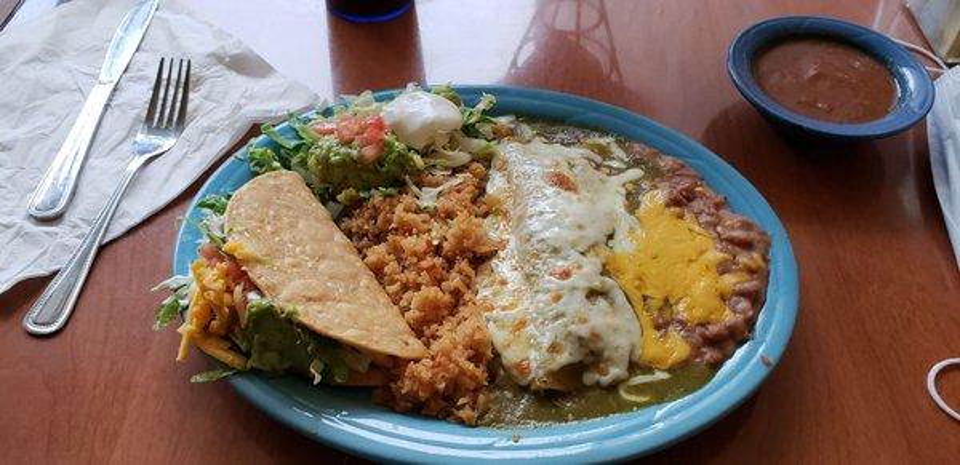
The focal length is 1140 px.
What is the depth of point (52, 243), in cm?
56.4
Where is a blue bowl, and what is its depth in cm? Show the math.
Location: (847, 34)
Edge pixels: (727, 53), (932, 98)
Size in pixels = sqrt((932 - 727)^2 + (98 - 53)^2) = 210 px
Actual size: about 11.8 cm
Depth = focal length * actual size / size in pixels = 1140 * 11.8 / 210 = 64.1 cm
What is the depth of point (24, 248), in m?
0.56
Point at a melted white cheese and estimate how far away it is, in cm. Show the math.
Location: (559, 266)
Edge pixels: (540, 141), (588, 384)
Size in pixels = sqrt((588 - 540)^2 + (384 - 141)^2) = 248 px
Actual size: about 11.8 cm
Depth = focal length * actual size / size in pixels = 1140 * 11.8 / 248 = 54.2 cm
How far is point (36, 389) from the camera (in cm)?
51.4
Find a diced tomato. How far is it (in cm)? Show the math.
Location: (359, 135)
Edge pixels: (317, 123), (383, 143)
Size in pixels = sqrt((383 - 317)^2 + (143 - 123)^2) = 69 px
Actual size: about 3.5 cm
Depth = focal length * actual size / size in pixels = 1140 * 3.5 / 69 = 57.8 cm
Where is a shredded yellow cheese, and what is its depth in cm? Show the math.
Location: (671, 277)
Edge pixels: (661, 192), (680, 360)
Size in pixels = sqrt((680 - 661)^2 + (360 - 192)^2) = 169 px
Actual size: about 8.1 cm
Depth = focal length * actual size / size in pixels = 1140 * 8.1 / 169 = 54.6 cm
